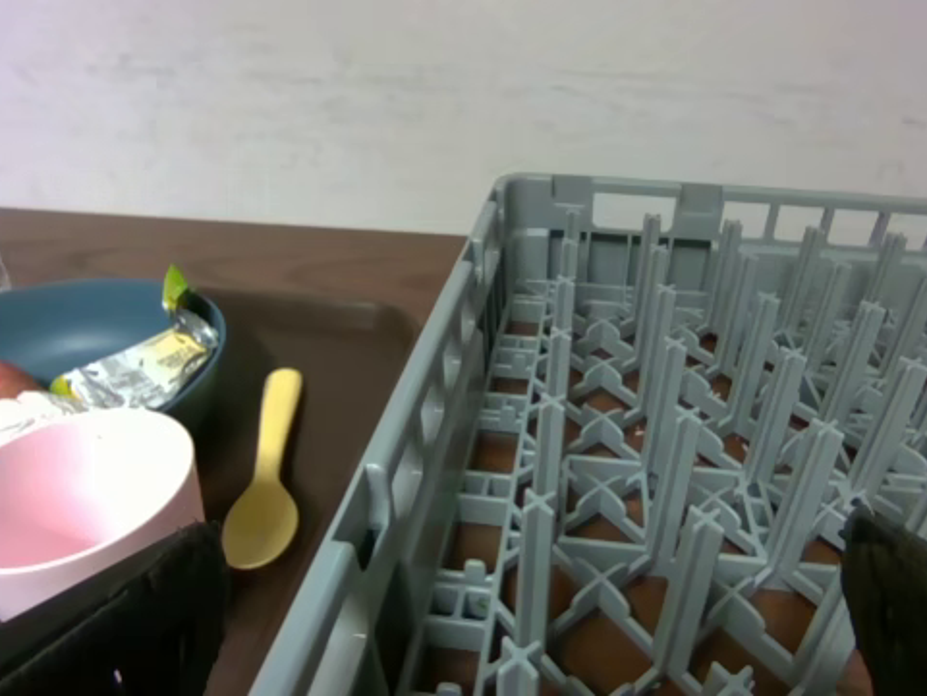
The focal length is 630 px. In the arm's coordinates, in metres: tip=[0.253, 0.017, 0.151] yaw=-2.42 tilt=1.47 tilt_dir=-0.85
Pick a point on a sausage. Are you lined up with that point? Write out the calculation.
Sausage: at (0, 379)
Where the gripper would land if lowered straight down: below the picture
Gap right in the picture ≈ -0.291 m
Gap up in the picture ≈ 0.220 m
Picture right, in the arm's axes = (cos(yaw), sin(yaw)) = (cos(-2.42), sin(-2.42)) = (-0.751, -0.661)
Picture up, in the arm's axes = (-sin(yaw), cos(yaw)) = (0.661, -0.751)
Move = gap right × picture right + gap up × picture up = -0.291 × (-0.751, -0.661) + 0.220 × (0.661, -0.751) = (0.364, 0.027) m
New position = tip + move = (0.253, 0.017) + (0.364, 0.027) = (0.617, 0.044) m
Distance to move = √(0.364² + 0.027²) = 0.365 m
Lined up (within 0.02 m)? 0.365 ≥ 0.02, so no
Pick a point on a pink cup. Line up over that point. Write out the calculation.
Pink cup: at (84, 492)
Where the gripper would land if lowered straight down: below the picture
Gap right in the picture ≈ -0.172 m
Gap up in the picture ≈ 0.114 m
Picture right, in the arm's axes = (cos(yaw), sin(yaw)) = (cos(-2.42), sin(-2.42)) = (-0.751, -0.661)
Picture up, in the arm's axes = (-sin(yaw), cos(yaw)) = (0.661, -0.751)
Move = gap right × picture right + gap up × picture up = -0.172 × (-0.751, -0.661) + 0.114 × (0.661, -0.751) = (0.205, 0.028) m
New position = tip + move = (0.253, 0.017) + (0.205, 0.028) = (0.458, 0.045) m
Distance to move = √(0.205² + 0.028²) = 0.207 m
Lined up already (within 0.02 m)? 0.207 ≥ 0.02, so no
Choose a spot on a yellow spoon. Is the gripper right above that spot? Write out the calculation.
Yellow spoon: at (263, 519)
Where the gripper would land if lowered straight down: below the picture
Gap right in the picture ≈ -0.122 m
Gap up in the picture ≈ 0.147 m
Picture right, in the arm's axes = (cos(yaw), sin(yaw)) = (cos(-2.42), sin(-2.42)) = (-0.751, -0.661)
Picture up, in the arm's axes = (-sin(yaw), cos(yaw)) = (0.661, -0.751)
Move = gap right × picture right + gap up × picture up = -0.122 × (-0.751, -0.661) + 0.147 × (0.661, -0.751) = (0.189, -0.030) m
New position = tip + move = (0.253, 0.017) + (0.189, -0.030) = (0.442, -0.013) m
Distance to move = √(0.189² + (-0.030)²) = 0.191 m
Lined up (within 0.02 m)? 0.191 ≥ 0.02, so no
